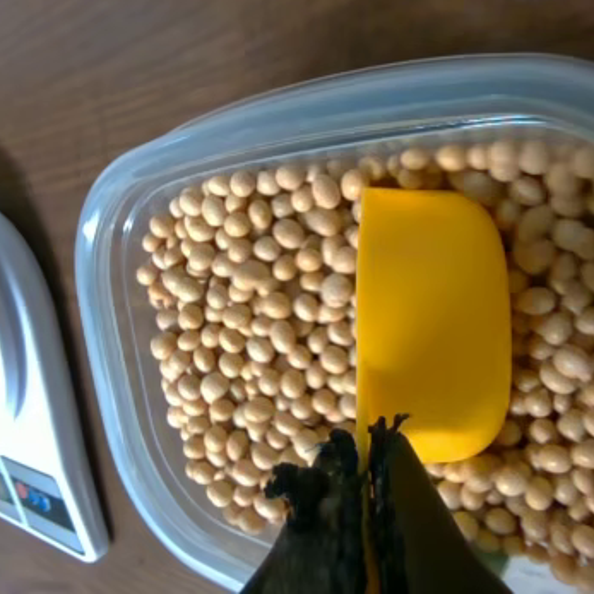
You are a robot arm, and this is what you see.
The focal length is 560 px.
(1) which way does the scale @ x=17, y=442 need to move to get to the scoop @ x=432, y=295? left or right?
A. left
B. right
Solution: B.
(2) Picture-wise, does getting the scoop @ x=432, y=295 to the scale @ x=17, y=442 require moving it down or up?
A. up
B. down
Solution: B.
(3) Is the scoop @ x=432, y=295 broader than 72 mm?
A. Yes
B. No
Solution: B.
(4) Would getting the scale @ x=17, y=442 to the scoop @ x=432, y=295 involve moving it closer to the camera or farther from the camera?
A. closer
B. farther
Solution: A.
